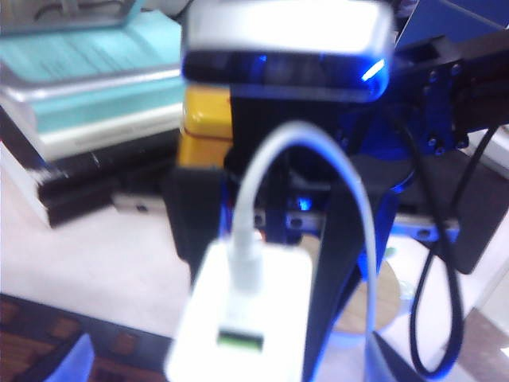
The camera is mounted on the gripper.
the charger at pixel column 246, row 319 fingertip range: 0.7 cm
